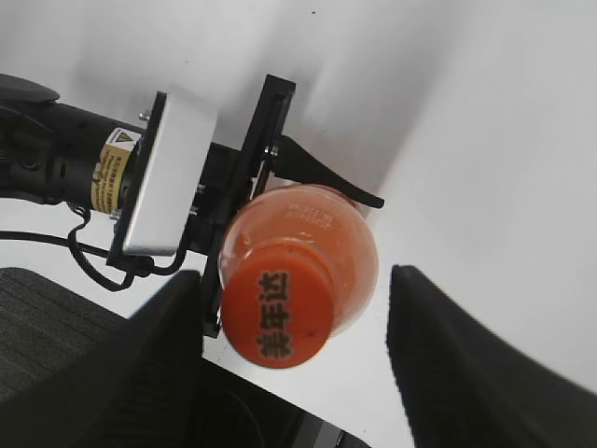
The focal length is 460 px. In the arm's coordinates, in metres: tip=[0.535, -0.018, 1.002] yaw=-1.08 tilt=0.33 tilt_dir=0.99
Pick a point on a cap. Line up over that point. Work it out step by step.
Cap: pixel (277, 317)
Going straight down, the gripper lands at: (296, 302)
Gap right in the image ≈ -0.004 m
Gap up in the image ≈ 0.000 m
Image right, in the arm's axes = (cos(yaw), sin(yaw)) = (cos(-1.08), sin(-1.08)) = (0.471, -0.882)
Image up, in the arm's axes = (-sin(yaw), cos(yaw)) = (0.882, 0.471)
Move = gap right × image right + gap up × image up = -0.004 × (0.471, -0.882) + 0.000 × (0.882, 0.471) = (-0.002, 0.004) m
Target = tip + move = (0.535, -0.018) + (-0.002, 0.004) = (0.533, -0.014) m
Distance to move = √((-0.002)² + 0.004²) = 0.004 m
Lined up before the move (within 0.02 m)? 0.004 < 0.02, so yes
